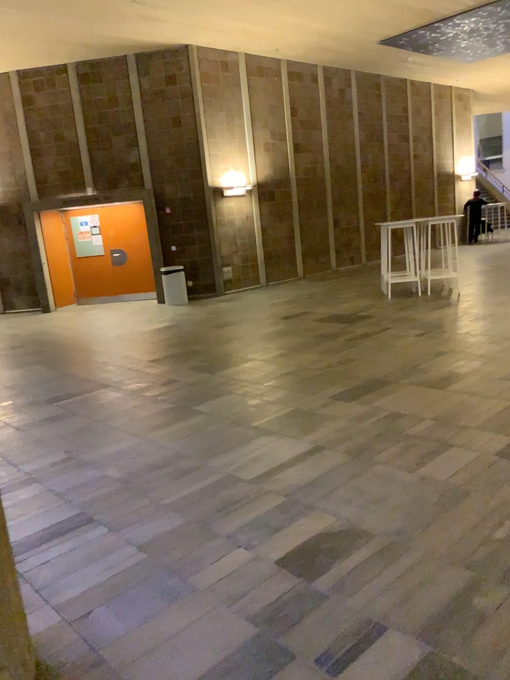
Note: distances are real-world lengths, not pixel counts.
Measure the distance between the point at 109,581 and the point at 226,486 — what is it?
92 centimetres

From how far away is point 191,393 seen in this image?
4910 mm

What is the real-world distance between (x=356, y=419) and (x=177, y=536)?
5.59ft

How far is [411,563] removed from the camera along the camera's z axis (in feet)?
7.50

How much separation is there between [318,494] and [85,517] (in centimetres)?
122

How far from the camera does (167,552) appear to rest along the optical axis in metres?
2.53

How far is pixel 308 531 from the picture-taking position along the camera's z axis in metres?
2.59

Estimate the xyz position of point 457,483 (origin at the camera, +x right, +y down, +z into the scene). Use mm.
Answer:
(1038, 772, 2887)

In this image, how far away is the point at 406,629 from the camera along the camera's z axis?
1.93m

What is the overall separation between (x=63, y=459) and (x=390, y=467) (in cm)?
209

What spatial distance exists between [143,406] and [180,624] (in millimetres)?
2724

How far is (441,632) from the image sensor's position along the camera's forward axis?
1905 mm

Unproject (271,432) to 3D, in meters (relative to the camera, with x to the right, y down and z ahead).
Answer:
(0.12, 0.69, 3.86)

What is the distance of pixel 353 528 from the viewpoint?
8.45ft

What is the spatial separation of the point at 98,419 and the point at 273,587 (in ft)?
8.48

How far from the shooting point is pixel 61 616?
2162mm

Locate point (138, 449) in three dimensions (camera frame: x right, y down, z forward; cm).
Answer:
(-78, 78, 379)

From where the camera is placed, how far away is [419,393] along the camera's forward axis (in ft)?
14.1
